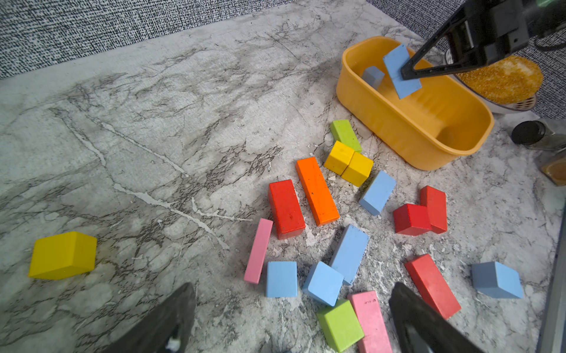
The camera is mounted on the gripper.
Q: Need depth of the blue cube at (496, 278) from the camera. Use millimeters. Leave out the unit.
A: 225
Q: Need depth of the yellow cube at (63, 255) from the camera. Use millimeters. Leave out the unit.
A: 169
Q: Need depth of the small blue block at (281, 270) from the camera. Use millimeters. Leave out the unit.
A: 191
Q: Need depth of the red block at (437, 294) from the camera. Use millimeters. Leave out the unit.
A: 220
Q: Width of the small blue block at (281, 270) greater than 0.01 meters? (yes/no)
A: Yes
